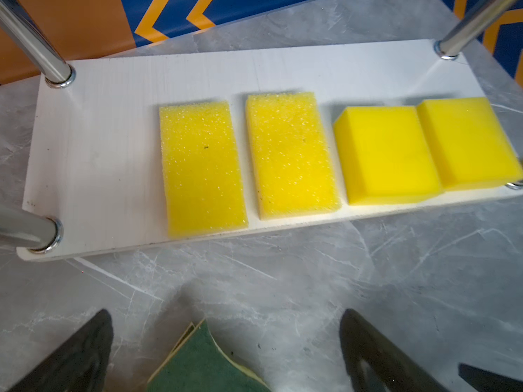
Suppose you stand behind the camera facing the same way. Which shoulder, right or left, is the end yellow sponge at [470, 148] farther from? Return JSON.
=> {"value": "left"}
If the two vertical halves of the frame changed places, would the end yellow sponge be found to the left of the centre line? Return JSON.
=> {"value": "yes"}
